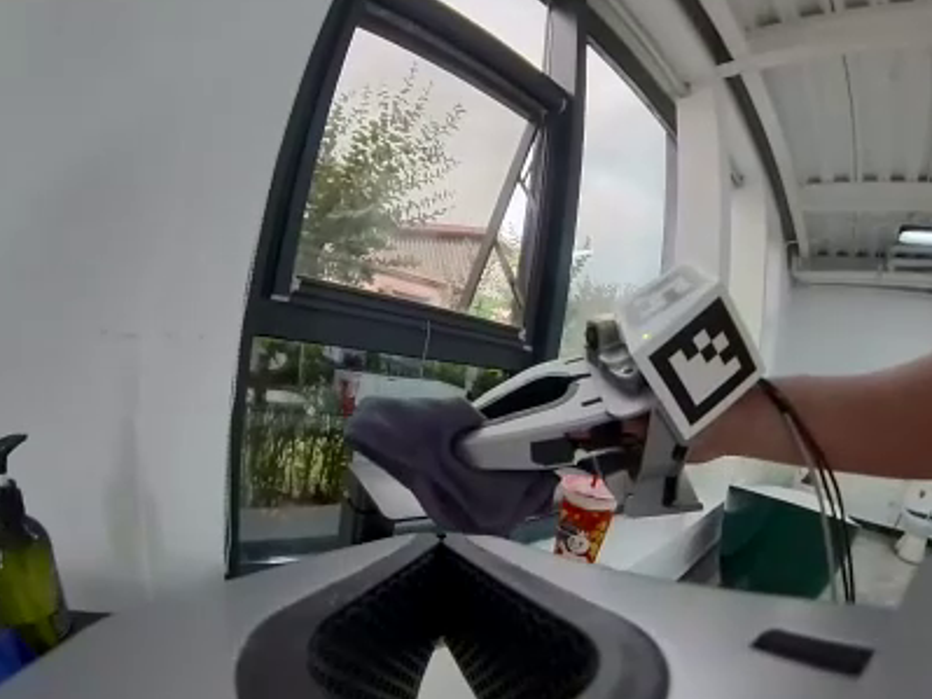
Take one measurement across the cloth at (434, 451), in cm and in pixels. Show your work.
Actual span ≈ 14.5 cm
Edges: (365, 400), (527, 520)
Span in pixels = √((527 − 365)² + (520 − 400)²) = 202 px
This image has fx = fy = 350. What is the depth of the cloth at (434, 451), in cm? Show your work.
Distance = focal length × actual span / span in pixels = 350 × 14.5 / 202 = 25.1 cm
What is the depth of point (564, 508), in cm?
47.6
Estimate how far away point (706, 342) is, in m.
0.159
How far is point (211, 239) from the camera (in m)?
0.335
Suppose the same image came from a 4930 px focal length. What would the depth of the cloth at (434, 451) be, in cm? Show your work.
Distance = focal length × actual span / span in pixels = 4930 × 14.5 / 202 = 353.9 cm
